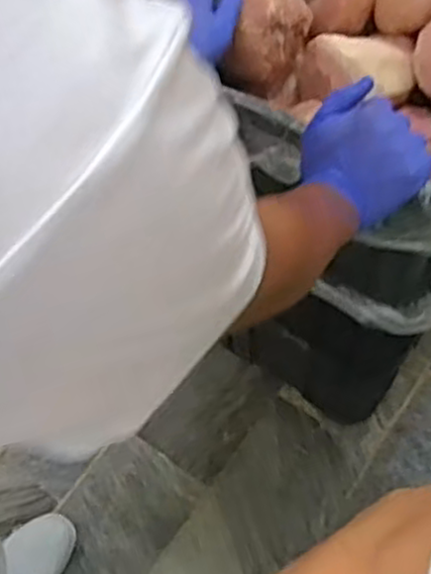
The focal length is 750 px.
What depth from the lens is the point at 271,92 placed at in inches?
34.82

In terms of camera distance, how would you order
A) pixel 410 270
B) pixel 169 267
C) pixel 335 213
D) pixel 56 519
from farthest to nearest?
pixel 56 519 > pixel 410 270 > pixel 335 213 > pixel 169 267

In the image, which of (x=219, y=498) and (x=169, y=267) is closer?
(x=169, y=267)

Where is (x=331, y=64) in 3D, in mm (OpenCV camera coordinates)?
(124, -240, 811)

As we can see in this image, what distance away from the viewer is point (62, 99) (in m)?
0.178

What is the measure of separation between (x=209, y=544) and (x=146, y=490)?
0.477 feet

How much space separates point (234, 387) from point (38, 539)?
44.0 cm

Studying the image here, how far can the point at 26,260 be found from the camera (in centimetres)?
18.7

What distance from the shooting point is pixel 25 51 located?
0.173 metres

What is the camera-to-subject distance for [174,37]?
0.666ft

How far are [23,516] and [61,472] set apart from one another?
98mm

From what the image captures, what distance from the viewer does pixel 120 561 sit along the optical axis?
1.272 m

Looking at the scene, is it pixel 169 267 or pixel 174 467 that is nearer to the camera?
pixel 169 267

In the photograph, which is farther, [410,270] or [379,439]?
[379,439]

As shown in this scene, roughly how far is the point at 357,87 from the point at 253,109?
109 mm

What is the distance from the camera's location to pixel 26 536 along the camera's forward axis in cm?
118.0

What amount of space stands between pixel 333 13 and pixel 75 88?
78.8cm

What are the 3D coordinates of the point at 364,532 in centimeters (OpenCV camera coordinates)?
(5.9, 9.8, 30.2)

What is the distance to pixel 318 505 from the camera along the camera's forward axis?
127.0 centimetres

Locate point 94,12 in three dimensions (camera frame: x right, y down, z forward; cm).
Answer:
(-3.1, -7.0, 18.8)

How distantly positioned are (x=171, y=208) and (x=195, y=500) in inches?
45.64

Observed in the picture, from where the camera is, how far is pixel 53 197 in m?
0.179

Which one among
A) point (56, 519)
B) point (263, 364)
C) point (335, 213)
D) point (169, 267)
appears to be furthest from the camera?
point (263, 364)
